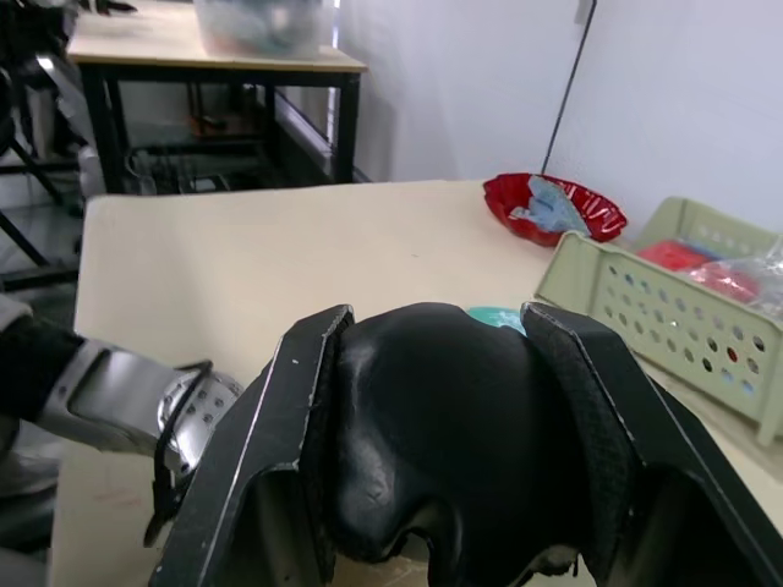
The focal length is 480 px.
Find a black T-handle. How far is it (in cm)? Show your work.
Location: (447, 428)
Edges: (335, 445), (580, 445)
Size in pixels = 580 - 335 = 245 px
True size ≈ 3.6 cm
Depth = focal length × true size / size in pixels = 480 × 3.6 / 245 = 7.1 cm
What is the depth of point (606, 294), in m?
0.529
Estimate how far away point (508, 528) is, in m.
0.062
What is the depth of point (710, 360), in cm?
46.3
